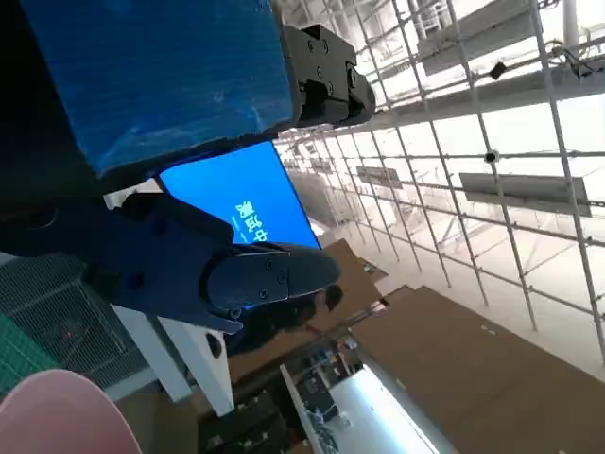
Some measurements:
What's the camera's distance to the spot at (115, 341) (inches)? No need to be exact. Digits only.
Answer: 47
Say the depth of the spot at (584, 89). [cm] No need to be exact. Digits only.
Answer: 204
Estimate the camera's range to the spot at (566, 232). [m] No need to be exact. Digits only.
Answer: 2.81
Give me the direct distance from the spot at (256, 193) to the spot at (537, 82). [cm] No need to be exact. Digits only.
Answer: 211
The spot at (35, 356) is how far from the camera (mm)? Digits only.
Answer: 425
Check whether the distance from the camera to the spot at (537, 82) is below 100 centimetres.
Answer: No.
